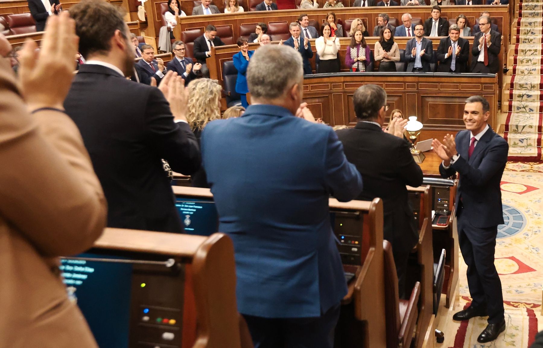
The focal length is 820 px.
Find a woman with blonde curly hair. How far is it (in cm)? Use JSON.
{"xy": [202, 114], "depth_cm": 496.7}
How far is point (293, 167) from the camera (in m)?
3.48
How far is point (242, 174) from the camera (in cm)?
353.9
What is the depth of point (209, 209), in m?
3.96
